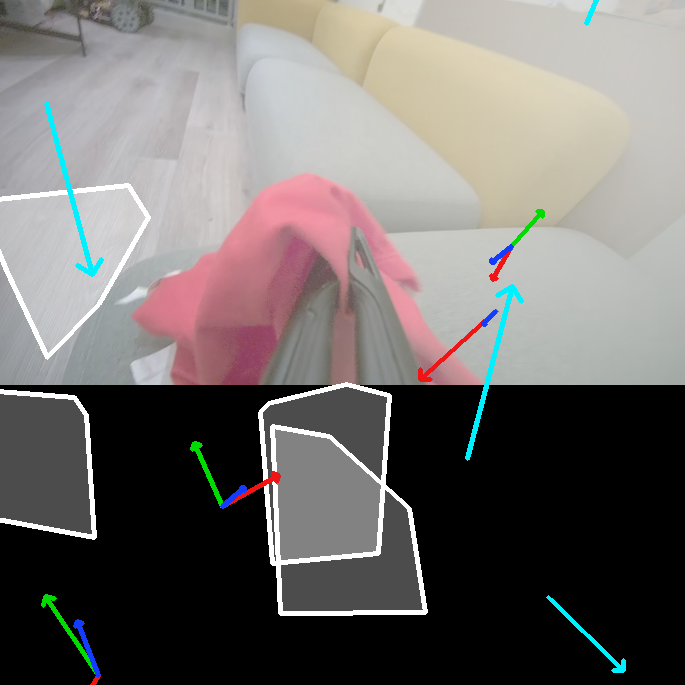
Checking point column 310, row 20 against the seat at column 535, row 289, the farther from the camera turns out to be point column 310, row 20.
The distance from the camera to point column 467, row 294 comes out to 16 inches.
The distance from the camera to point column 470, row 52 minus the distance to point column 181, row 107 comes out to -19 inches.
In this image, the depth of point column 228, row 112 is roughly 60 inches.
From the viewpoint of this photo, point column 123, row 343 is 10 inches away.
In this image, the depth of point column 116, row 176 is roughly 35 inches.
